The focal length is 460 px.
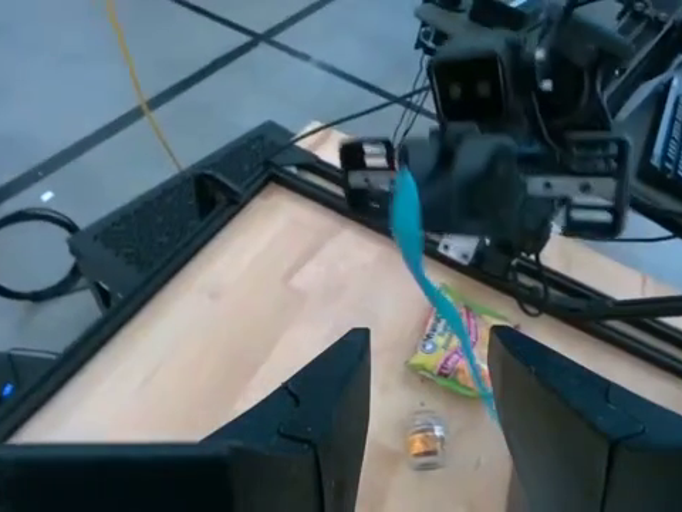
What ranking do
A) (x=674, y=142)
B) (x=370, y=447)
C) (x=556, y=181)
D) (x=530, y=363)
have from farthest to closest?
1. (x=674, y=142)
2. (x=370, y=447)
3. (x=556, y=181)
4. (x=530, y=363)

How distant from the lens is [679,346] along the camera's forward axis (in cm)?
62.6

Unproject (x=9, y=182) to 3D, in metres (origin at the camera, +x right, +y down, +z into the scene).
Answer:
(-1.195, -0.264, 1.770)

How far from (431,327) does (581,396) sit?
1.685 feet

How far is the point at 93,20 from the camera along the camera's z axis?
2552 millimetres

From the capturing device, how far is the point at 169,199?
105.1 centimetres

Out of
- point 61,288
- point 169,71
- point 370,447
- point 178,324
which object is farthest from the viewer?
point 169,71

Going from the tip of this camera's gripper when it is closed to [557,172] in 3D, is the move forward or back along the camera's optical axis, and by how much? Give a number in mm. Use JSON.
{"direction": "forward", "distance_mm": 141}

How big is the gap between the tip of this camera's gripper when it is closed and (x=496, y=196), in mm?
169

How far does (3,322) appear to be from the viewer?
1.431 metres

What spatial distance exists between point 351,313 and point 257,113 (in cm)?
188.3

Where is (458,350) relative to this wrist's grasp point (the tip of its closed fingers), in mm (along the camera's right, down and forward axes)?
(121, 93, 433)

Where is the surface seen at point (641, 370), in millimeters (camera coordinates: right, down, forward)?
(423, 161, 607)

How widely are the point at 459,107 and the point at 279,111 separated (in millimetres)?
2151

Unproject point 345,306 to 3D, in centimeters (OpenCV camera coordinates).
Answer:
(0.8, 6.6, 60.6)

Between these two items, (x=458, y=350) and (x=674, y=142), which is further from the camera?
(x=674, y=142)

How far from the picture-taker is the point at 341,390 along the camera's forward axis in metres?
0.073

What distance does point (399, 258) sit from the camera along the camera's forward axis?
2.208ft

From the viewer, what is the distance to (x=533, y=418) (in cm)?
7.7

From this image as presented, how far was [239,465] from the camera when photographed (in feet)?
0.120

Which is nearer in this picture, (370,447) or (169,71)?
(370,447)

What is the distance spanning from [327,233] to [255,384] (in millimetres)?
250

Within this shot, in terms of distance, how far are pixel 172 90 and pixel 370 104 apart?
98.0cm

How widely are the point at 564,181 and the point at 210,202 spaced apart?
554 mm

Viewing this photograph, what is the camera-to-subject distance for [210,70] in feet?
8.006

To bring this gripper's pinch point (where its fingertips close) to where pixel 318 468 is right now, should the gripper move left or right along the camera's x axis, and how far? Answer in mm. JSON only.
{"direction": "left", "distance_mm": 23}

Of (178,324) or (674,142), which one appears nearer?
(178,324)
